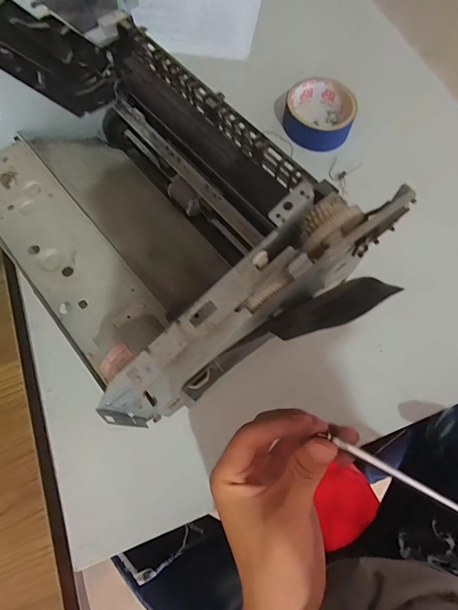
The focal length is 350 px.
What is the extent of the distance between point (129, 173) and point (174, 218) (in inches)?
3.07

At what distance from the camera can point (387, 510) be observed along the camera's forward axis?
55.9 cm

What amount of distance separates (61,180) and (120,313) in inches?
5.86

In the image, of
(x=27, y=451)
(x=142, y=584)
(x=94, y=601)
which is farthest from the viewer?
(x=94, y=601)

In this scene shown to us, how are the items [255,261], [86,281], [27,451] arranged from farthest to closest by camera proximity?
[27,451], [86,281], [255,261]

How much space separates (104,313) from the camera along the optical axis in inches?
10.88

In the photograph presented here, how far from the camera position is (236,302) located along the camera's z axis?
0.18 meters

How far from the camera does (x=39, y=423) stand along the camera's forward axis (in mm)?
329

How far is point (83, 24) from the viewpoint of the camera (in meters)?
0.31

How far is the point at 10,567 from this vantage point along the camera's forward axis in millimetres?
282

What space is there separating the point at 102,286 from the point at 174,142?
163 mm

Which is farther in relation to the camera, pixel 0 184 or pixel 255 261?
pixel 0 184

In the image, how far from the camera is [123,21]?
12.11 inches

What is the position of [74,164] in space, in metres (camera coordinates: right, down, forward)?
(-0.155, -0.142, 0.350)

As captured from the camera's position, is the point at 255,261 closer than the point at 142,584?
Yes

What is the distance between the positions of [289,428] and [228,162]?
21.9cm

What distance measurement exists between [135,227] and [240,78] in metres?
0.32

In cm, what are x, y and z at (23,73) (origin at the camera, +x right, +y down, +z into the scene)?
(-17.7, -19.9, 29.9)

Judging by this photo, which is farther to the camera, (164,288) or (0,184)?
(0,184)

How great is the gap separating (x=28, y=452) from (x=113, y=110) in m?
0.36

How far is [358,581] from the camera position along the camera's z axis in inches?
15.45

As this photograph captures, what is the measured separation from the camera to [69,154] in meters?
0.36

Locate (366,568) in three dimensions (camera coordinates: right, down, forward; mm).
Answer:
(161, 310, 409)
